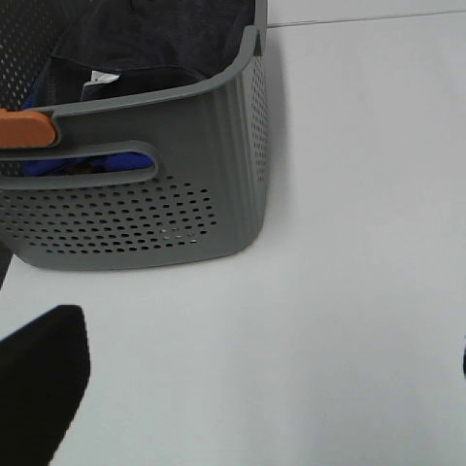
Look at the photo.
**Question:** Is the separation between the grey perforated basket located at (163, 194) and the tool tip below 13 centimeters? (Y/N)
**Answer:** N

